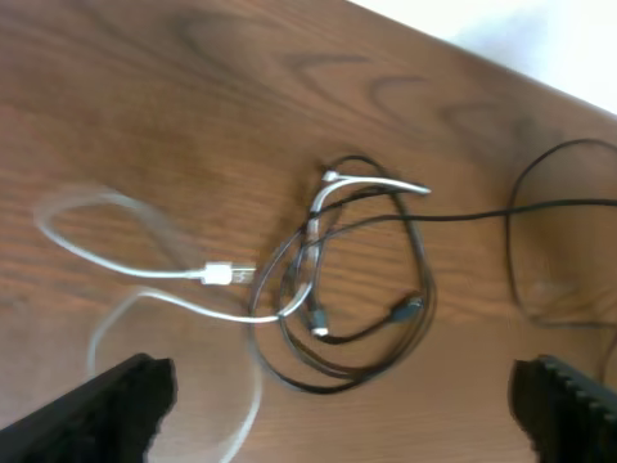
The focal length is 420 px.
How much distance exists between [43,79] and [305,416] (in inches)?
13.50

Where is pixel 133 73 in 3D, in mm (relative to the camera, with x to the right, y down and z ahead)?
(-145, -131, 359)

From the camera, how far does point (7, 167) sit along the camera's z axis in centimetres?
31.3

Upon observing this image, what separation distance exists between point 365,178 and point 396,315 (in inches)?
5.77

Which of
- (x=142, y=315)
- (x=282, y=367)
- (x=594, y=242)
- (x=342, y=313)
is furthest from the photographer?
(x=594, y=242)

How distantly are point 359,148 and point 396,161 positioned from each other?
0.049 m

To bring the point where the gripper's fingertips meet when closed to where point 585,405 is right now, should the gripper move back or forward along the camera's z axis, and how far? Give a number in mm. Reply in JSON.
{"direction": "back", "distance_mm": 25}

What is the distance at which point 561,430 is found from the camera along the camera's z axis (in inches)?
3.09

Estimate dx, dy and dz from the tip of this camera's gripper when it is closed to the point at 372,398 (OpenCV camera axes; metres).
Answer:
(0.054, 0.127, 0.303)

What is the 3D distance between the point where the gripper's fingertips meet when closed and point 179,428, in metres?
0.281

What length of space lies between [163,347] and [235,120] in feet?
0.673

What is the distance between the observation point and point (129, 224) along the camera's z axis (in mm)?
339

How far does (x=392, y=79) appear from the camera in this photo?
0.477 m

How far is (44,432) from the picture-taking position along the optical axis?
2.57 inches

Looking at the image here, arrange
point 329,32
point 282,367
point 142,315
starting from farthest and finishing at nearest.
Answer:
point 329,32 > point 282,367 > point 142,315

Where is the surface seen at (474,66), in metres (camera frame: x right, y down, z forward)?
(0.224, -0.223, 0.543)

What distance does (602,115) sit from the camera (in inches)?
26.00

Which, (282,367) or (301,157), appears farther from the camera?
(301,157)

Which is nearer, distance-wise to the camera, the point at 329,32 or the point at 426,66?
the point at 329,32

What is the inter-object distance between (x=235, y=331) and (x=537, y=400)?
0.969 ft

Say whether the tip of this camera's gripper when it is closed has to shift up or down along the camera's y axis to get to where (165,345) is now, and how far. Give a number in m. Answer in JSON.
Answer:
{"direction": "down", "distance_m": 0.054}

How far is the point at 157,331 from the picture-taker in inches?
13.12

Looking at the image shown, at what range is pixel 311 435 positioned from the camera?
0.368m

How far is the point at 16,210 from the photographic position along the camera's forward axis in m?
0.310

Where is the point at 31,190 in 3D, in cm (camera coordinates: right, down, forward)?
(-19.8, -2.9, 31.6)

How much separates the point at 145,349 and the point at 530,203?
493 mm

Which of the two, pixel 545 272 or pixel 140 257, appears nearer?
pixel 140 257
